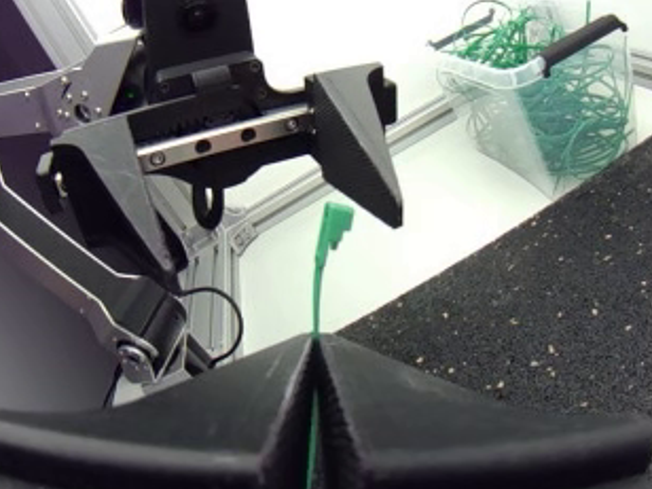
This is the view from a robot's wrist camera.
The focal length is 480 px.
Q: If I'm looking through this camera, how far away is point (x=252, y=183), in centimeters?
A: 82.6 centimeters
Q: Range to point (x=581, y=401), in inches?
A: 12.0 inches
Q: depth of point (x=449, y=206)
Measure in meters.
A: 0.603 meters
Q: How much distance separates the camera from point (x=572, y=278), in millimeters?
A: 395 millimeters
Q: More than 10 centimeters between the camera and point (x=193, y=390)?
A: No
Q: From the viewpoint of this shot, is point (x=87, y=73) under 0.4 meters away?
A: Yes
